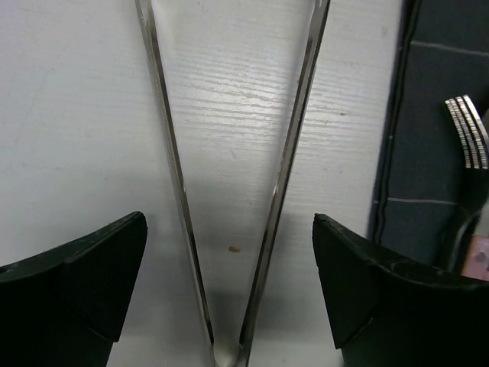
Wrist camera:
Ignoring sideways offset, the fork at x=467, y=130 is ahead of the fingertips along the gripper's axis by 1.9 inches.
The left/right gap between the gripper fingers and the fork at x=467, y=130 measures 5.2 inches to the right.
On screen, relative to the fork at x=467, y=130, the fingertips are lower.
